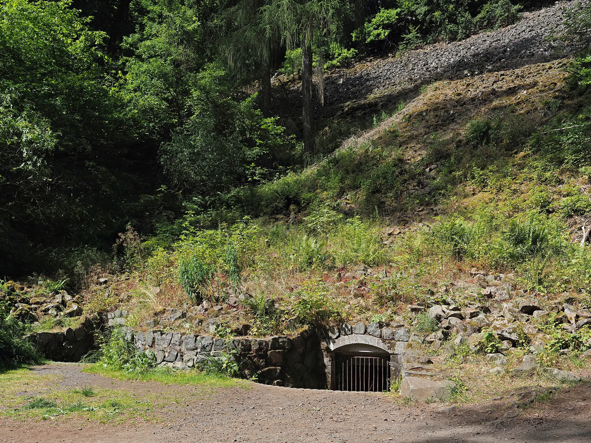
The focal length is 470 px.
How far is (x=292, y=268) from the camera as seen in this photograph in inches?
347

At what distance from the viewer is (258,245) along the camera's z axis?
32.0 ft

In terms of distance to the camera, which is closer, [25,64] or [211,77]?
[25,64]

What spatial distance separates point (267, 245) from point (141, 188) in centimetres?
750

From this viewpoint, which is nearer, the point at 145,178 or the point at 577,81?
the point at 577,81

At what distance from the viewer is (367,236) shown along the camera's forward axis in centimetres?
974

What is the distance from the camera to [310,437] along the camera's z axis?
13.8 feet

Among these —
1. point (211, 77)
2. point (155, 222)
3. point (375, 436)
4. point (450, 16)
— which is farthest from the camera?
point (450, 16)

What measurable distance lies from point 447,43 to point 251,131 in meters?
11.1

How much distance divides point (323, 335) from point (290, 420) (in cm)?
252

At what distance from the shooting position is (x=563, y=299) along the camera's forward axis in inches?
257

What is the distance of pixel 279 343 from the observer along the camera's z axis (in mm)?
6895

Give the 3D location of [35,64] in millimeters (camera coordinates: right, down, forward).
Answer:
(-6894, -4172, 12344)

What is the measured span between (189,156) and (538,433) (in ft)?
41.0

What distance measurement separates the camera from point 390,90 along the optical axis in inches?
757

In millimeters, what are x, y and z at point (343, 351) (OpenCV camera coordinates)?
(736, 1999, 7180)

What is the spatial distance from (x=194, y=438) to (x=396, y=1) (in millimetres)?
25276

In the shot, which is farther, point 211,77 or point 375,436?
point 211,77

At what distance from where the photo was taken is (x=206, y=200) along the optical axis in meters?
14.1

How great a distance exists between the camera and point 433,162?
489 inches

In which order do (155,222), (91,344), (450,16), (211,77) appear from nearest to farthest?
(91,344)
(155,222)
(211,77)
(450,16)

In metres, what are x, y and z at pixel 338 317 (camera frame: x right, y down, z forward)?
(0.67, 1.49, 7.24)

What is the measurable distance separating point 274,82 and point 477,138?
13585 mm
